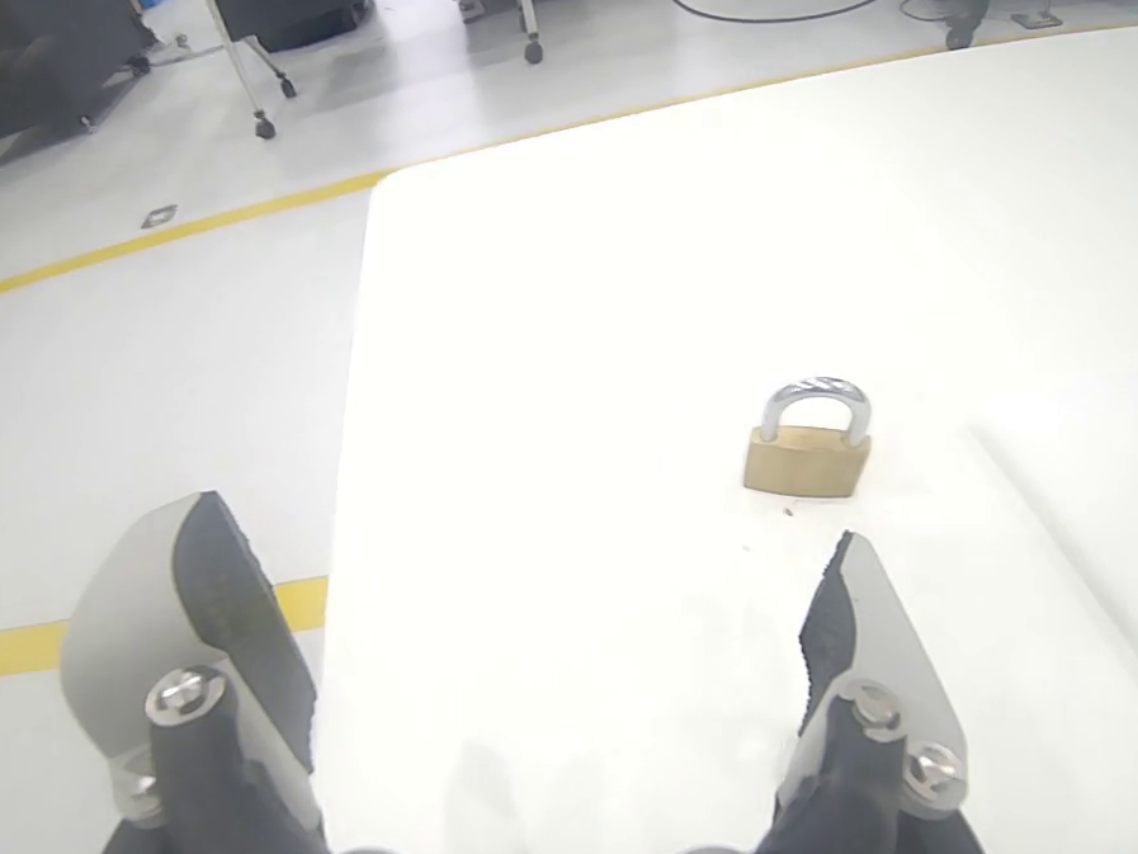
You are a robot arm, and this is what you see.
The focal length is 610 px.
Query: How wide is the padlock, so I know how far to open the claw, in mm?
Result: 43
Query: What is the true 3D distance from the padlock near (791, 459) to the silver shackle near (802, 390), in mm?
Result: 38
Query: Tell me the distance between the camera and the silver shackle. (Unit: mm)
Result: 210
